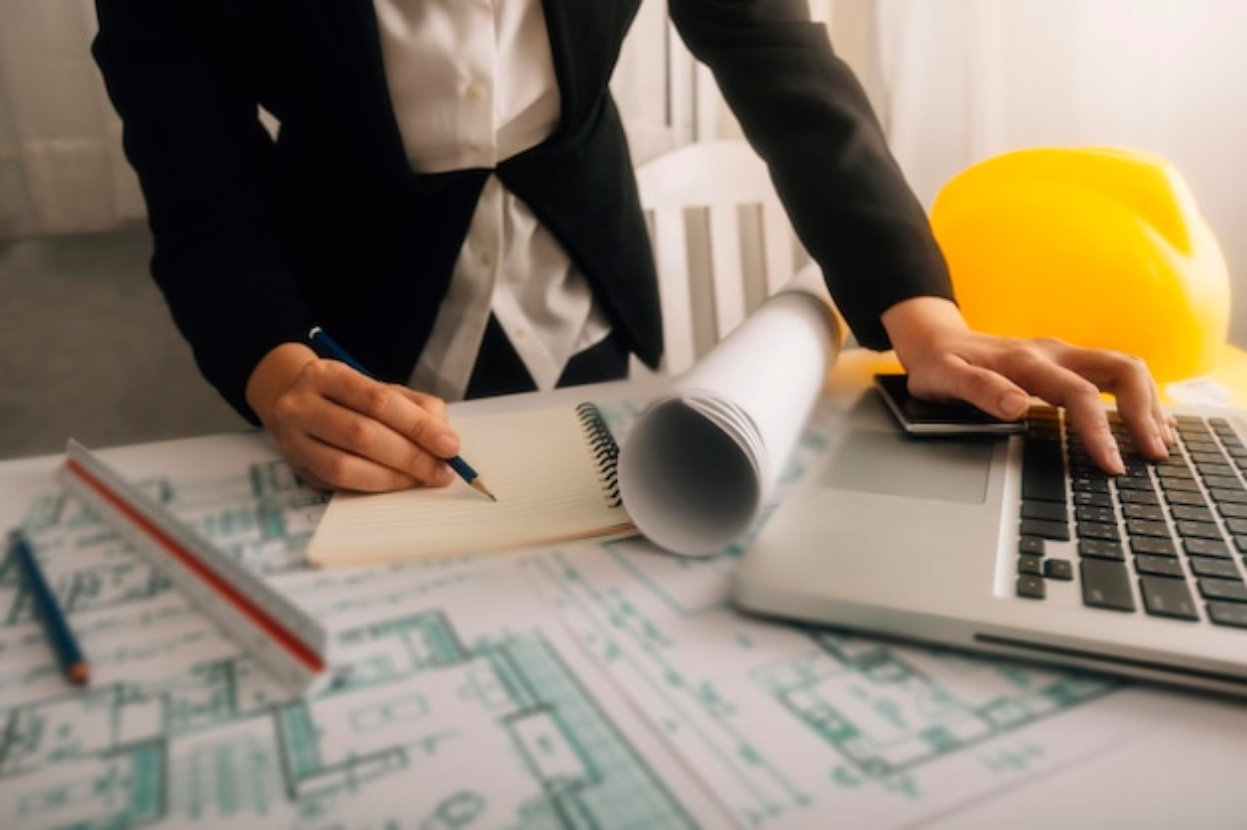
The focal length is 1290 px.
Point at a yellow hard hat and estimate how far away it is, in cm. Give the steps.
Pixel: (1086, 255)
Opposite edges: (939, 196), (1226, 307)
Size in pixels = √((1226 - 939)² + (307 - 196)²) = 308 px
Physical size ≈ 24.1 cm
Depth = focal length · physical size / size in pixels = 1290 · 24.1 / 308 = 100.9 cm
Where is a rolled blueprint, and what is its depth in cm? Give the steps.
Pixel: (730, 422)
Opposite edges: (650, 540), (825, 289)
Size in pixels = √((825 - 650)² + (540 - 289)²) = 306 px
Physical size ≈ 18.0 cm
Depth = focal length · physical size / size in pixels = 1290 · 18.0 / 306 = 75.9 cm
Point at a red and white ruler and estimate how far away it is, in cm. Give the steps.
Pixel: (206, 576)
Opposite edges: (66, 456), (331, 679)
Size in pixels = √((331 - 66)² + (679 - 456)²) = 346 px
Physical size ≈ 18.5 cm
Depth = focal length · physical size / size in pixels = 1290 · 18.5 / 346 = 69.0 cm
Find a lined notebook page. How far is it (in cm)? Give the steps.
Pixel: (467, 520)
Opposite edges: (307, 552), (614, 460)
Size in pixels = √((614 - 307)² + (552 - 460)²) = 320 px
Physical size ≈ 20.0 cm
Depth = focal length · physical size / size in pixels = 1290 · 20.0 / 320 = 80.6 cm
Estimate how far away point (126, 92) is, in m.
0.97
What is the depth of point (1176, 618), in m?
0.63
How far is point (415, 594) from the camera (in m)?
0.71
